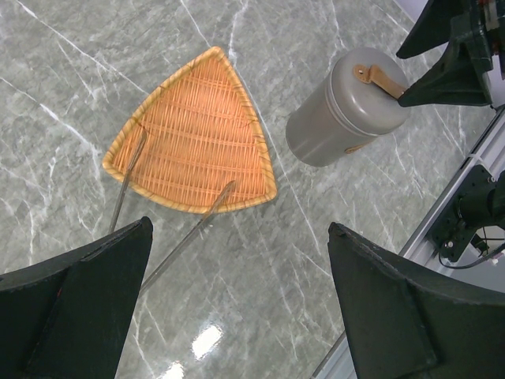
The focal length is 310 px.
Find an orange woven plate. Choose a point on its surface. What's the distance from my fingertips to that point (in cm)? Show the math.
Where the fingertips would meet: pixel (239, 228), depth ≈ 14.9 cm
Orange woven plate: pixel (206, 144), depth ≈ 45.8 cm
Ahead = object depth - fingertip depth = 45.8 - 14.9 = 30.9 cm
Right of the fingertips ≈ -6.1 cm
Down from the fingertips ≈ -8.8 cm
Straight-line distance = sqrt(ahead^2 + right^2 + down^2) = sqrt(30.9^2 + (-6.1)^2 + (-8.8)^2) = 32.7 cm
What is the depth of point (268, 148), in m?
0.489
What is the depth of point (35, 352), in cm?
7.1
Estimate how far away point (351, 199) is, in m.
0.511
